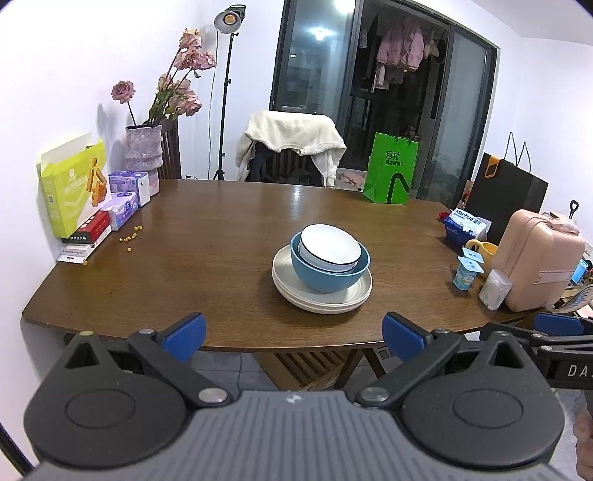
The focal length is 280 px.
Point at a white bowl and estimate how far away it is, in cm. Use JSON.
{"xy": [328, 248], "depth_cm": 49.0}
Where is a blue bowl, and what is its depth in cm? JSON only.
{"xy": [324, 281], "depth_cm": 46.5}
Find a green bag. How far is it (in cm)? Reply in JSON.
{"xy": [392, 161], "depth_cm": 100.3}
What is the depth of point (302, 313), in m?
0.49
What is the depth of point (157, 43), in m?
0.84
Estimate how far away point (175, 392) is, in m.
0.06
